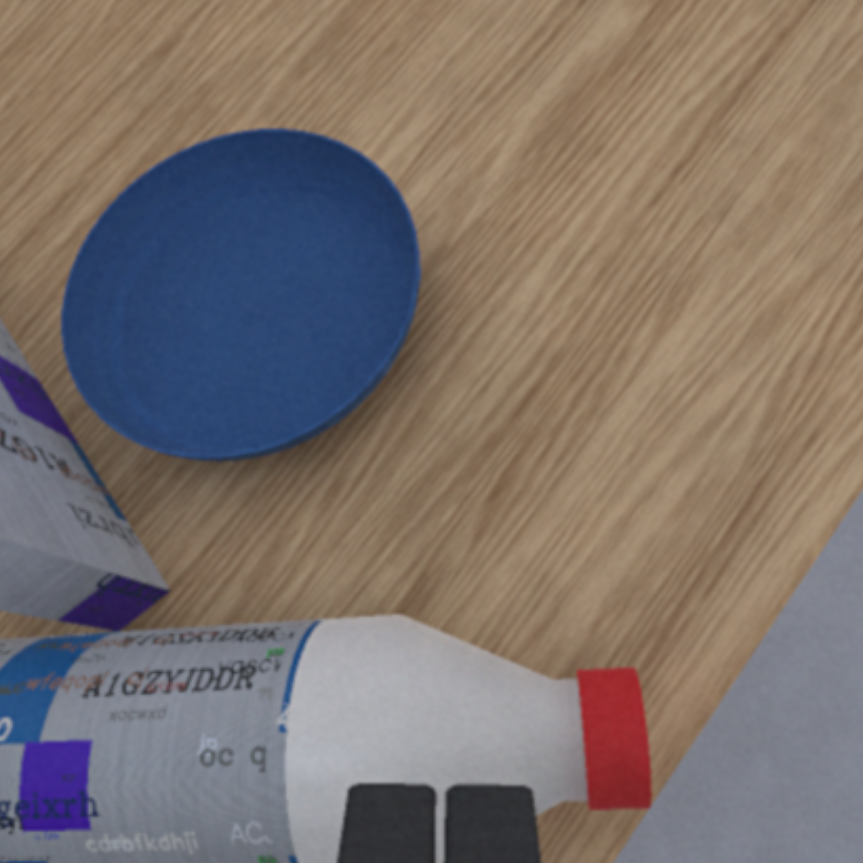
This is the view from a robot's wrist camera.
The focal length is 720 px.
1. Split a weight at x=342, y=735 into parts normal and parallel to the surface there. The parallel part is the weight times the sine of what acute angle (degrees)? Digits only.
6
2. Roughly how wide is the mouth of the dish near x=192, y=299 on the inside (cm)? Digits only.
11.2
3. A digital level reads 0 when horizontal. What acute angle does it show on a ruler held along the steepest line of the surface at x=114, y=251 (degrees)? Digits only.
64
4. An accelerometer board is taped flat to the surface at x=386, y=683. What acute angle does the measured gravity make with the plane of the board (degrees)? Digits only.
54
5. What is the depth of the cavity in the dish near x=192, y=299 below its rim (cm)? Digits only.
1.8
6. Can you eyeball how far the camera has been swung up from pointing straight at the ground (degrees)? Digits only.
24
